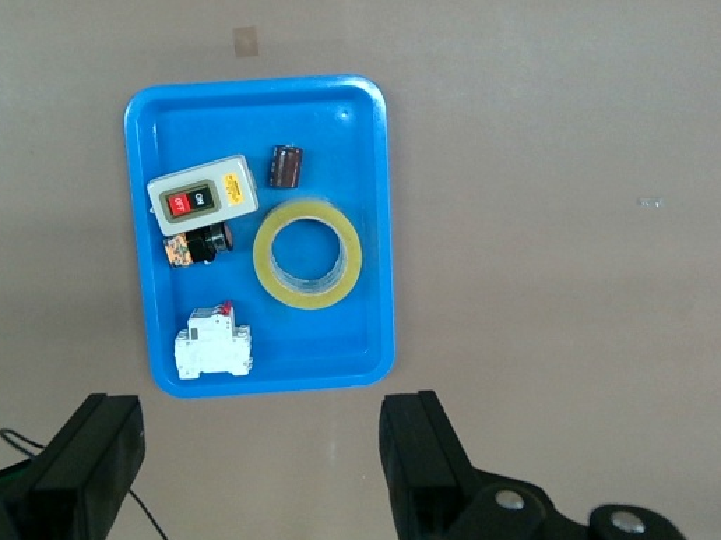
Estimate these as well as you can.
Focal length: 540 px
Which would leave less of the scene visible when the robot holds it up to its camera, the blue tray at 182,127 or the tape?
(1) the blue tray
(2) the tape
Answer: (1) the blue tray
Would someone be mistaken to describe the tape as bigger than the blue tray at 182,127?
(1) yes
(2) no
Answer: (1) yes
